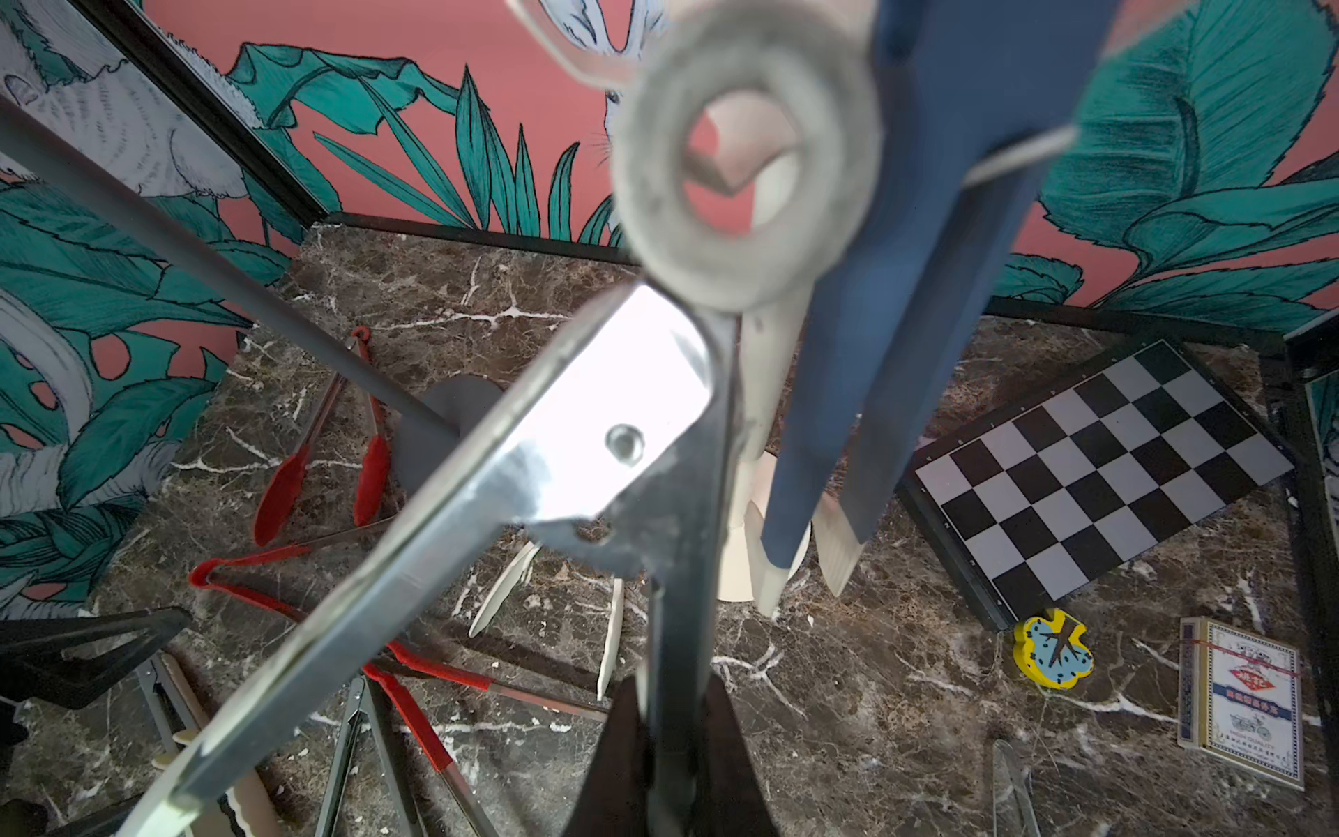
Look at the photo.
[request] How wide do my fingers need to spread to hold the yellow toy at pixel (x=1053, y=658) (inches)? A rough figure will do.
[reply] About 2 in.
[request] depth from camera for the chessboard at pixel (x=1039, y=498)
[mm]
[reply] About 393 mm.
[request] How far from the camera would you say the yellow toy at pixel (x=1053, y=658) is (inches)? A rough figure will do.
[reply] About 14 in.
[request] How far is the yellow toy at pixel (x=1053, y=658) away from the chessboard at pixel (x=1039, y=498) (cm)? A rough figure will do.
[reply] About 12 cm.
